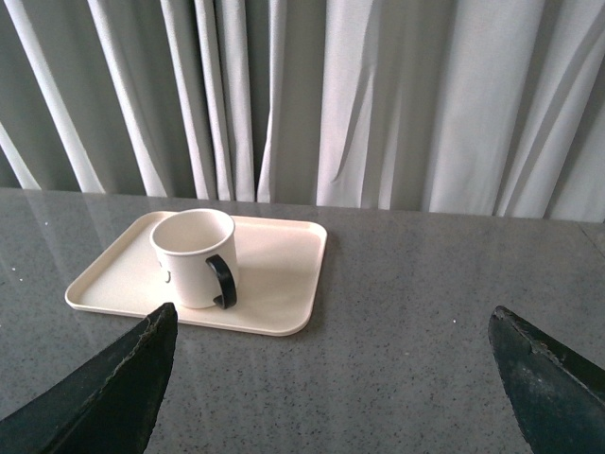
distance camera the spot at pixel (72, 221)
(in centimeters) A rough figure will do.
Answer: 63
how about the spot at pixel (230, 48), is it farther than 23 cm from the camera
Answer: yes
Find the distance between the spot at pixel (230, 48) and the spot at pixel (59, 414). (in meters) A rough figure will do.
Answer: 0.55
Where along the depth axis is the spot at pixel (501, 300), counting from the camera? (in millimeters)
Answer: 449
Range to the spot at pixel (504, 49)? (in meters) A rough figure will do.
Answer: 0.46
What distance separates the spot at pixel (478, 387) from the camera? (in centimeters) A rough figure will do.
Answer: 35
